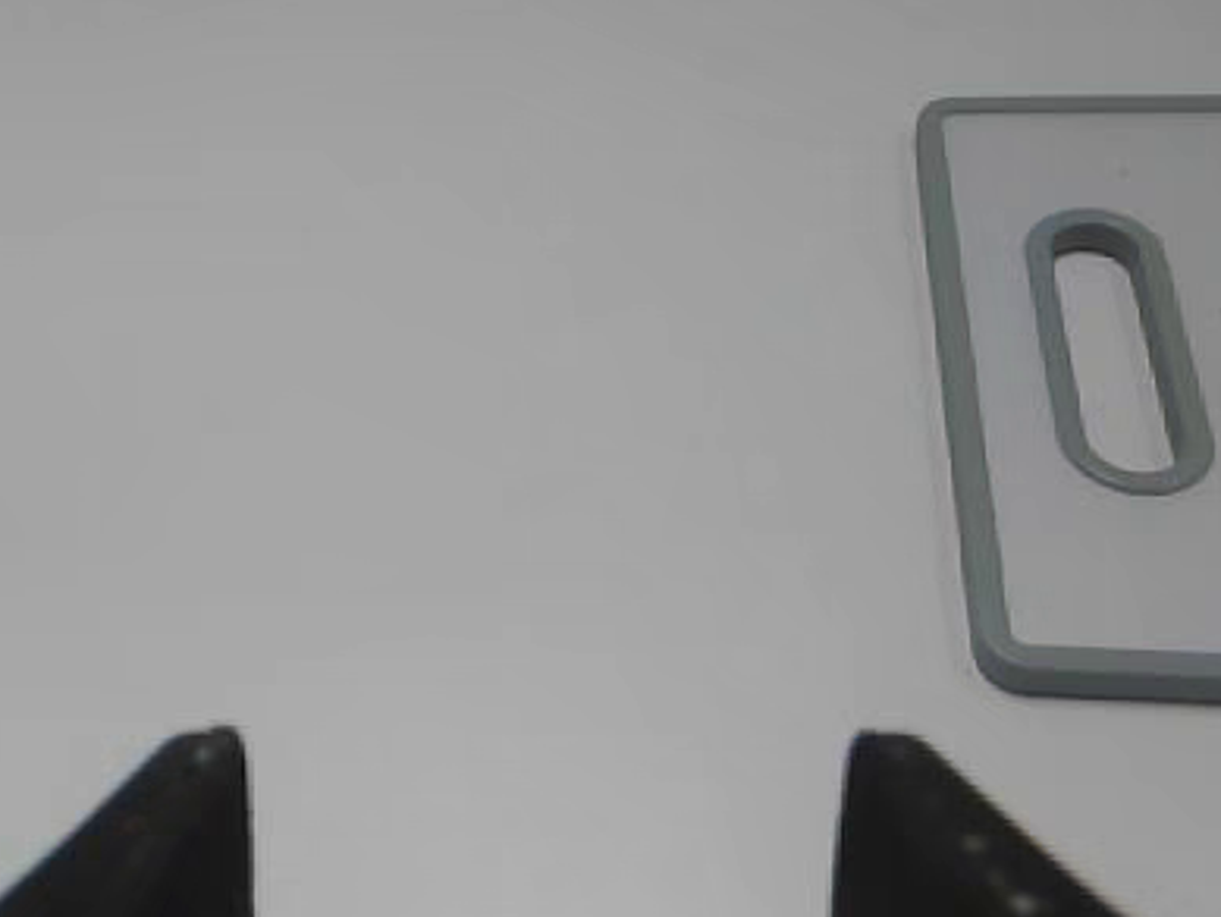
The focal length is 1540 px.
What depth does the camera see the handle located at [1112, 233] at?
It's 47.5 centimetres away.
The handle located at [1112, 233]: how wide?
I'd estimate 4.0 centimetres.
